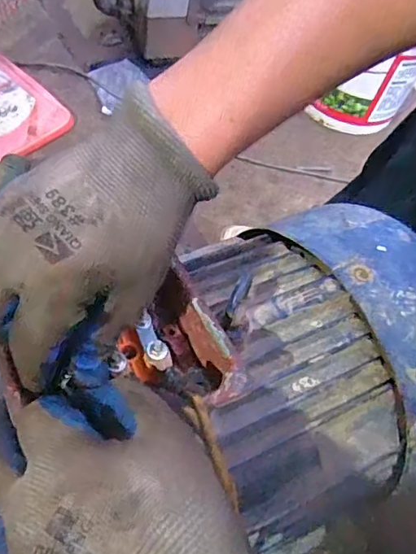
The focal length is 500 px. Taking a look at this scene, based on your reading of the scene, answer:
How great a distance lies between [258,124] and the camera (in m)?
0.248

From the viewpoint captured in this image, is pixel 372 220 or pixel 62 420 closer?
pixel 62 420

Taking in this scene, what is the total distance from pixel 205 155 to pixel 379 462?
0.856 feet

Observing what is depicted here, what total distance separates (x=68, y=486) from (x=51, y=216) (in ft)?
0.349

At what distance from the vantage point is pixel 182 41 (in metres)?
1.141

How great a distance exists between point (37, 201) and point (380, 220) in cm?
30.7

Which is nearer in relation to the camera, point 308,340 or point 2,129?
point 308,340

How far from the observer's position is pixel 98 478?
7.28 inches

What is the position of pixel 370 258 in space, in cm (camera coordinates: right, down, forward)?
(12.0, -1.5, 39.8)

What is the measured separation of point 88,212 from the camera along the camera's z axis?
0.209 m

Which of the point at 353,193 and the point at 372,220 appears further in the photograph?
the point at 353,193

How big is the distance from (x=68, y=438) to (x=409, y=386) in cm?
25.9

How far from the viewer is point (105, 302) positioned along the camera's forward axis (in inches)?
8.99

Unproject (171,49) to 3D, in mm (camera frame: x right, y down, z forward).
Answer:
(-88, -532, 1151)

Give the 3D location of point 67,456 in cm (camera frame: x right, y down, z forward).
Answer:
(-5.4, 6.8, 18.7)

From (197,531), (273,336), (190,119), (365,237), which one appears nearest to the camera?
(197,531)

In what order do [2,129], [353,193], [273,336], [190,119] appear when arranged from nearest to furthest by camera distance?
1. [190,119]
2. [273,336]
3. [353,193]
4. [2,129]

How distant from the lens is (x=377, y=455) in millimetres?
373

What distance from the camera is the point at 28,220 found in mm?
206

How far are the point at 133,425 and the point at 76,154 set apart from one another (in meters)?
0.128

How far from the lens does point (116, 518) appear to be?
7.11 inches

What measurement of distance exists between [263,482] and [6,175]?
0.558m

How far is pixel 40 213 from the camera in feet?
0.681
